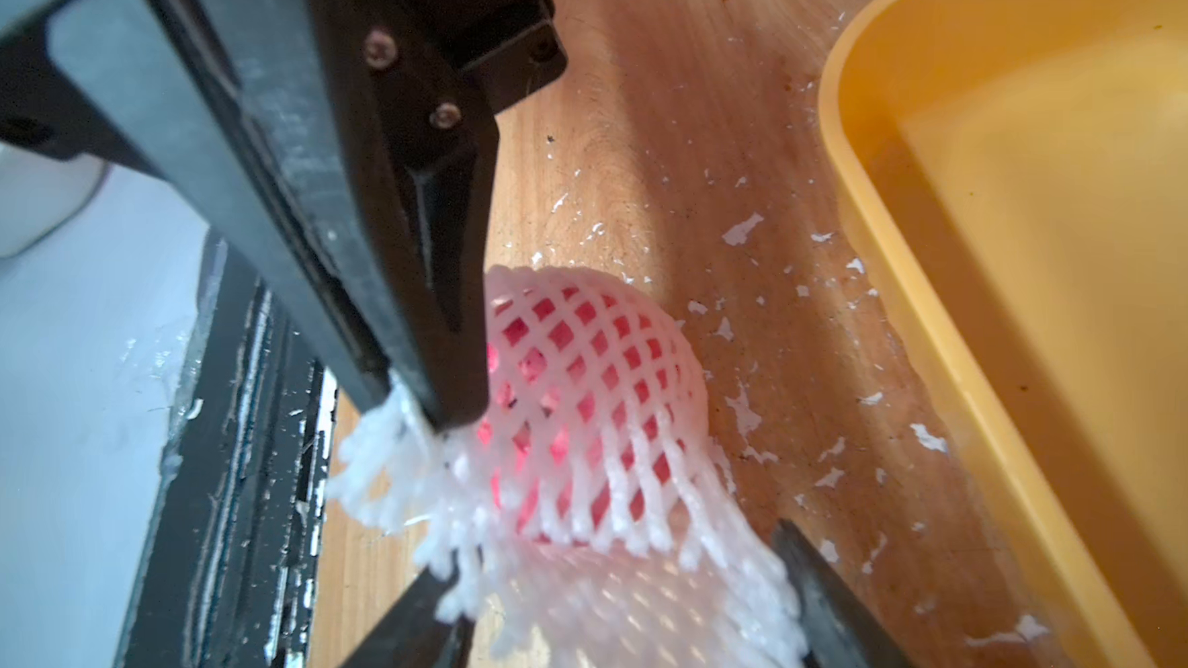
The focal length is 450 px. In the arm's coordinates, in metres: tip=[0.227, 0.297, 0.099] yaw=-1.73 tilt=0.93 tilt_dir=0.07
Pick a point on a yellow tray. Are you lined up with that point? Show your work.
Yellow tray: at (1054, 90)
Going straight down, the gripper lands at: (695, 533)
Error right in the picture ≈ 0.155 m
Error up in the picture ≈ 0.151 m
Picture right, in the arm's axes = (cos(yaw), sin(yaw)) = (cos(-1.73), sin(-1.73)) = (-0.159, -0.987)
Picture up, in the arm's axes = (-sin(yaw), cos(yaw)) = (0.987, -0.159)
Move = error right × picture right + error up × picture up = 0.155 × (-0.159, -0.987) + 0.151 × (0.987, -0.159) = (0.124, -0.177) m
Goal = tip + move = (0.227, 0.297) + (0.124, -0.177) = (0.351, 0.120) m
Length of the move = √(0.124² + (-0.177)²) = 0.216 m
Lined up (within 0.02 m)? 0.216 ≥ 0.02, so no
